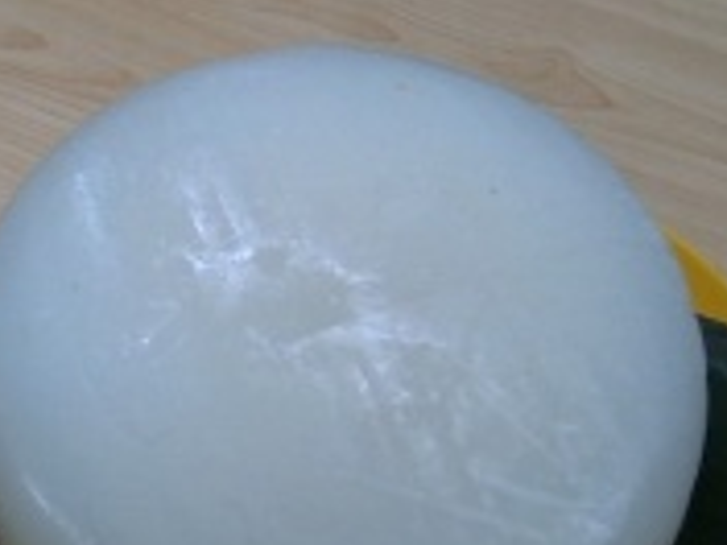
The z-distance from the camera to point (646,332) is 0.075 m.
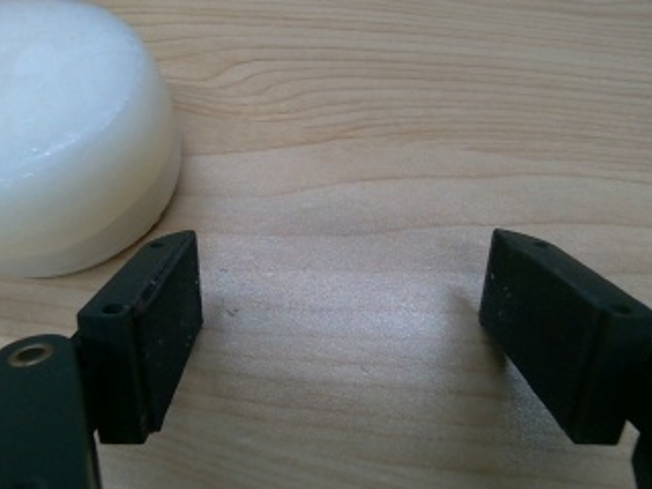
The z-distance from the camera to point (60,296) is 0.105 m.
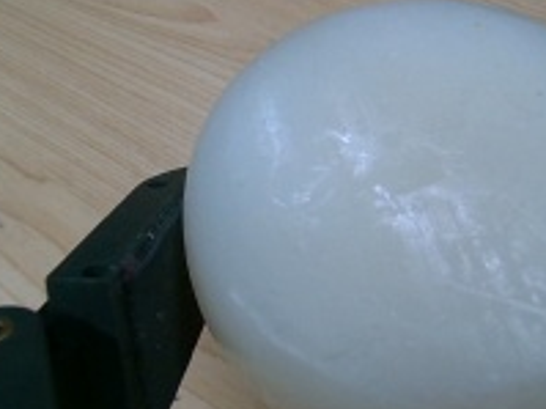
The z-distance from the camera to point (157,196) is 0.090 m.
